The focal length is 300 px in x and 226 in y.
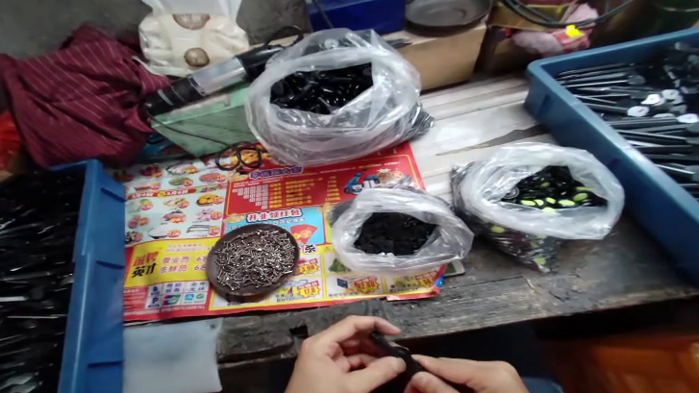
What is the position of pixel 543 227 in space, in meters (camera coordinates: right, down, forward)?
(0.187, 0.040, 0.295)

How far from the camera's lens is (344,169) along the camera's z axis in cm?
45.5

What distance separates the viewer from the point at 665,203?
294 millimetres

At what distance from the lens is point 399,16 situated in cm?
47.0

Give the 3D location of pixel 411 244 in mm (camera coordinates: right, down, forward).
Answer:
(70, 73, 341)

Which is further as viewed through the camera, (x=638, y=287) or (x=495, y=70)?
(x=495, y=70)

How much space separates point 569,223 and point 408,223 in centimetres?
15.7

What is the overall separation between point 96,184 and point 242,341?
13.20 inches

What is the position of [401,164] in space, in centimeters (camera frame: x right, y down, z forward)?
(7.5, -6.0, 44.9)

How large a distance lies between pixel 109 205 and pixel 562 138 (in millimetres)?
640

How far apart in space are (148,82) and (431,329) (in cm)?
53.9

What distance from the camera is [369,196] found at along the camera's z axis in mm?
347

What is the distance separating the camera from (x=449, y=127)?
0.483 metres

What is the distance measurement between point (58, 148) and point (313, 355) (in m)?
0.520

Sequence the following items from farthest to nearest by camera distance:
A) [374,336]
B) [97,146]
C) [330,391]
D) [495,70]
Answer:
[495,70]
[97,146]
[374,336]
[330,391]

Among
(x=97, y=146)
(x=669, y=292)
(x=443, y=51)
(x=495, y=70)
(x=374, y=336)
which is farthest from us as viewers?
(x=495, y=70)

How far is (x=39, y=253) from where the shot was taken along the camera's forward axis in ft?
1.134

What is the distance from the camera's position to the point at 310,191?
43.9cm

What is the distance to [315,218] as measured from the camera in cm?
40.8

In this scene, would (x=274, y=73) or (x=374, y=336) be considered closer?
(x=374, y=336)

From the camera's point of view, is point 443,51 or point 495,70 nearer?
point 443,51

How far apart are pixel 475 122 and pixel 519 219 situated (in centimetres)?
25.6

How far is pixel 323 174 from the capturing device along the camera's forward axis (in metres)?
0.453
